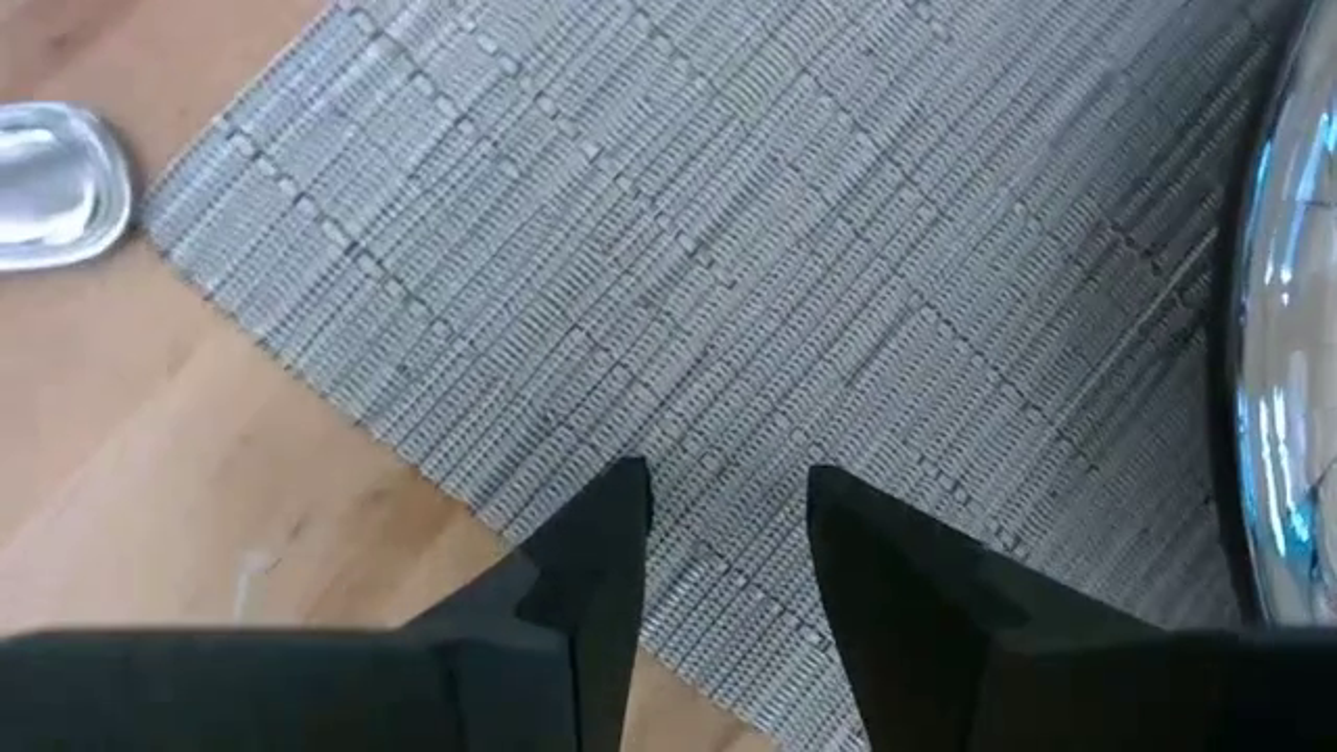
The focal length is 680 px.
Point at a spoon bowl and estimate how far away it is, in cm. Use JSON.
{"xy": [61, 191], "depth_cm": 8.7}
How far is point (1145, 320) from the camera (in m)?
0.119
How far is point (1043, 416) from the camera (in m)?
0.117
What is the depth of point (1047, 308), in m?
0.116
